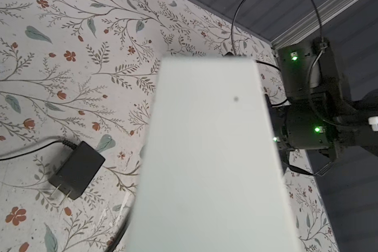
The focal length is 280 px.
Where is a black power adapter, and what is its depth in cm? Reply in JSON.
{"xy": [76, 169], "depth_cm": 30.5}
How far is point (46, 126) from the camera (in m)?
0.329
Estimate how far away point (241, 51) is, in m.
0.733
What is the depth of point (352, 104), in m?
0.311
